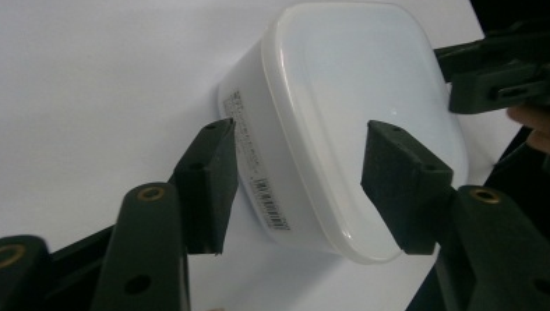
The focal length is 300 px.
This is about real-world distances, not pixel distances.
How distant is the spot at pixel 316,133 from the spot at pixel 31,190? 10.7 cm
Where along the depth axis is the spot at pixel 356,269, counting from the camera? 20.0 cm
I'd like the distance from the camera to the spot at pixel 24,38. 12.0 cm
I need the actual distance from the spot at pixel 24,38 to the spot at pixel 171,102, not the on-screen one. 5.9 cm
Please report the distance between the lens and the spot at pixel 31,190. 11.2 cm
